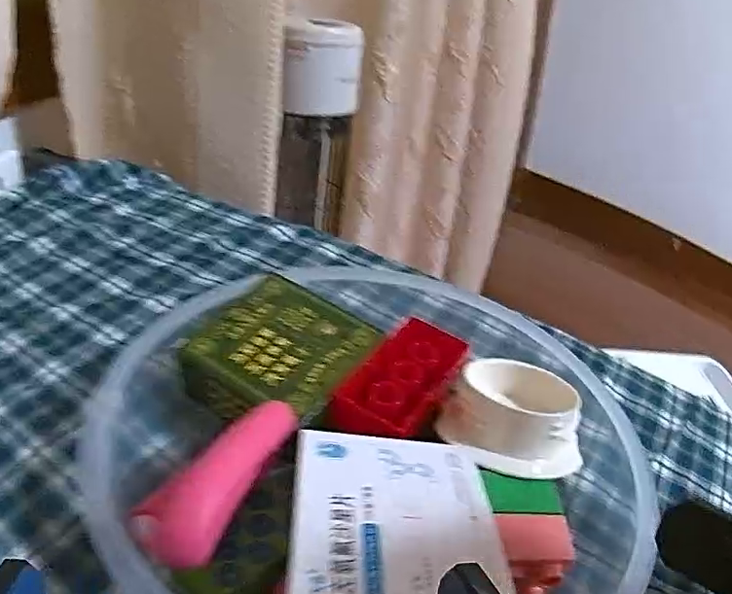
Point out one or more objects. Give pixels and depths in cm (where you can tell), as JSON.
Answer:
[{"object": "white medicine box", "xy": [383, 525], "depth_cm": 16.3}, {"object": "white lid", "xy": [514, 418], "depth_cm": 21.2}, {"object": "red brick", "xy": [397, 374], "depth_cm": 24.3}, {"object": "green box", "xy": [275, 345], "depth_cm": 24.4}, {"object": "clear plastic bowl", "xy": [621, 428]}]

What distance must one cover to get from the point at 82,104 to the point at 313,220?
0.315m

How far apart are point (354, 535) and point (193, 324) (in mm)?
137

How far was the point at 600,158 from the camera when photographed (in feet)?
7.662

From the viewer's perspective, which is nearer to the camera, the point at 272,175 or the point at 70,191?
the point at 70,191

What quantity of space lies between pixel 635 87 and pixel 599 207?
0.547 m

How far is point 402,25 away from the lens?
802 millimetres

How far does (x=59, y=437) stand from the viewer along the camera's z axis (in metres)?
0.226

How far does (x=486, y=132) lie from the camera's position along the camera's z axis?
1332 mm

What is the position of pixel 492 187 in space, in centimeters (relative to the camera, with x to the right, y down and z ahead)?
(31.0, -27.0, 142.6)

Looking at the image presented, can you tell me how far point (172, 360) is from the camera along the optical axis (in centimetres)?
24.4

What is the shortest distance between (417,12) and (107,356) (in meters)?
0.882

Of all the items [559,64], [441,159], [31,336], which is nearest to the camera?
[31,336]

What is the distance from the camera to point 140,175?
1.540 feet

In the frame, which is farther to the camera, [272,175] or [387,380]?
[272,175]

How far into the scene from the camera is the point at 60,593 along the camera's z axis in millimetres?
167

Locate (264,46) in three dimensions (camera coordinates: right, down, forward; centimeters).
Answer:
(-8.2, -23.3, 51.3)

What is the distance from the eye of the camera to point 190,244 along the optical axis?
1.245ft
